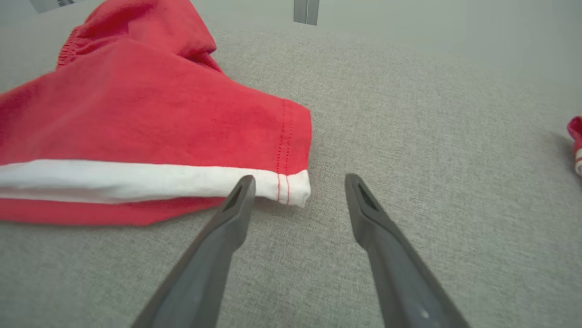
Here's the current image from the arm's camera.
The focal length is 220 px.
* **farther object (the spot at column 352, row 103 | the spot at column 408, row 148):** The spot at column 352, row 103.
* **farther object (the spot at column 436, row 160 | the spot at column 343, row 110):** The spot at column 343, row 110.
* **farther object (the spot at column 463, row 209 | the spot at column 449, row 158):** The spot at column 449, row 158.
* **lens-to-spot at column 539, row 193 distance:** 0.16 metres.
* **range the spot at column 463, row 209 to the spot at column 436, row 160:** 0.04 metres.
